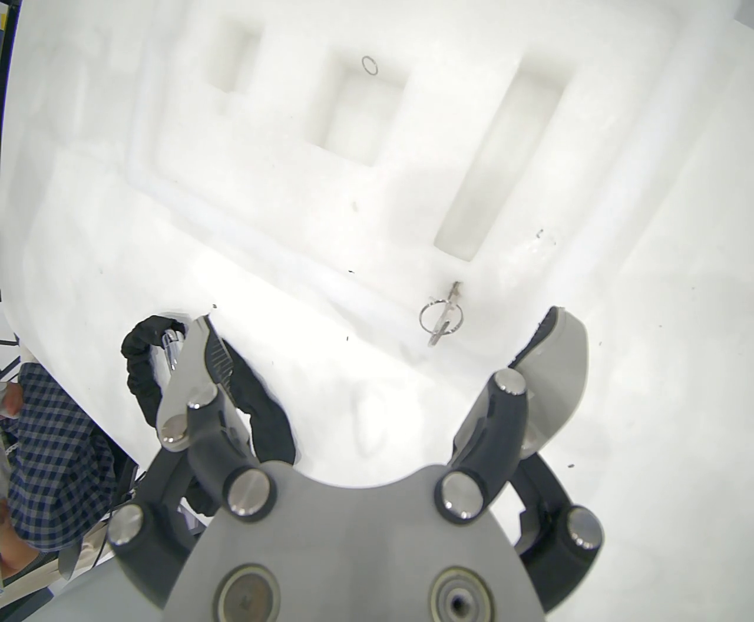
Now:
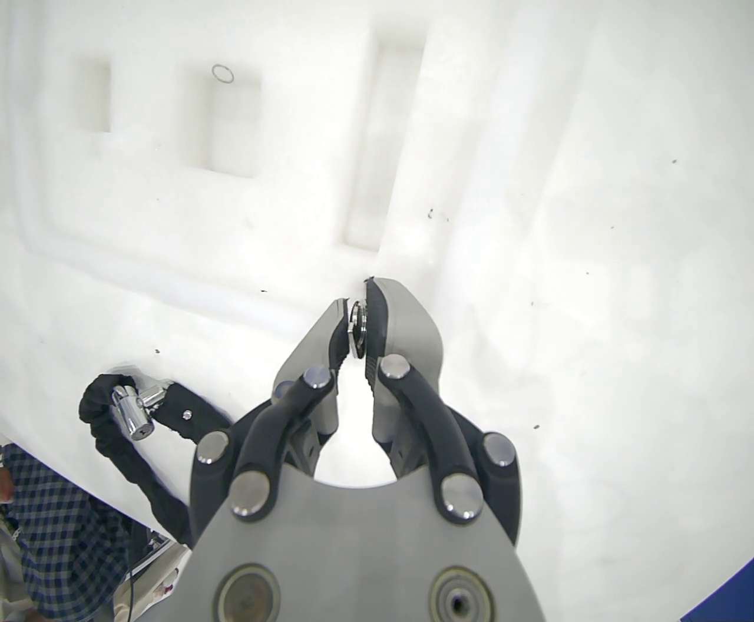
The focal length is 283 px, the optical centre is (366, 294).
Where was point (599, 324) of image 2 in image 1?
[660, 380]
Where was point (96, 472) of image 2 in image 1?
[114, 408]
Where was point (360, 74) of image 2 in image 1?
[500, 94]
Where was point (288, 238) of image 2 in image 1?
[388, 229]
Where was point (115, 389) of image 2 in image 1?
[167, 331]
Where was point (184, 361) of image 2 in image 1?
[239, 321]
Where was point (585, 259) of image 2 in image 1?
[663, 314]
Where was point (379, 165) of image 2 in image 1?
[496, 180]
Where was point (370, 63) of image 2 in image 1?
[512, 87]
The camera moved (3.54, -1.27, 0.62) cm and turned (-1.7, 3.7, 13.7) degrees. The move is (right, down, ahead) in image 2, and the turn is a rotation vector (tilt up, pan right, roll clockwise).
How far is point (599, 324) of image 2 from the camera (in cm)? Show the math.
Same point in image 1: (660, 380)
Lens distortion: too large to triangulate
Depth by eye ≈ 15.8 cm
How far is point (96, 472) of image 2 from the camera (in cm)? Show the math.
Same point in image 1: (114, 408)
Lens distortion: too large to triangulate
Depth by eye ≈ 32.9 cm
